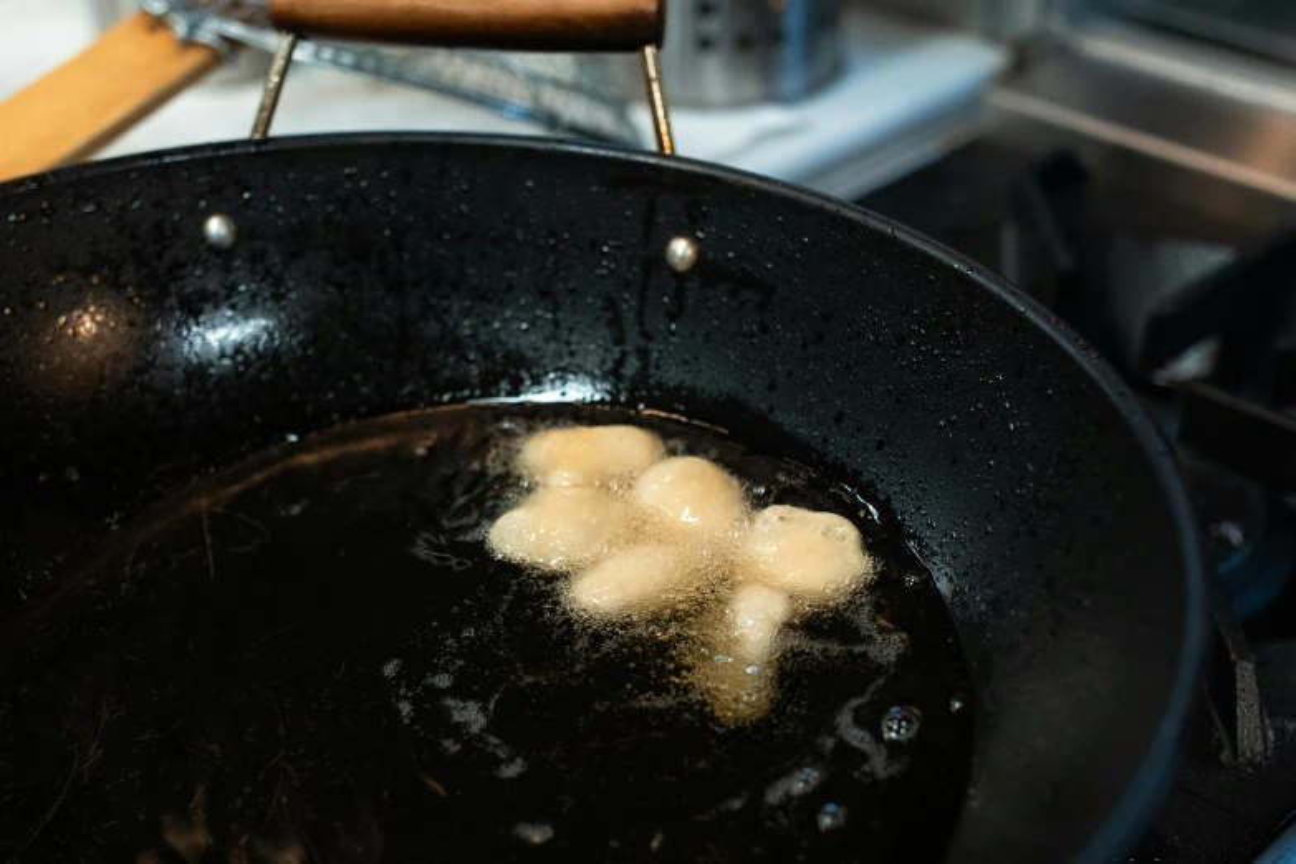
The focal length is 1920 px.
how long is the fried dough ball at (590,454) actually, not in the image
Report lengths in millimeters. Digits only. 40
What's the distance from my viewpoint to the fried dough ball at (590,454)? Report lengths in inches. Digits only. 20.6
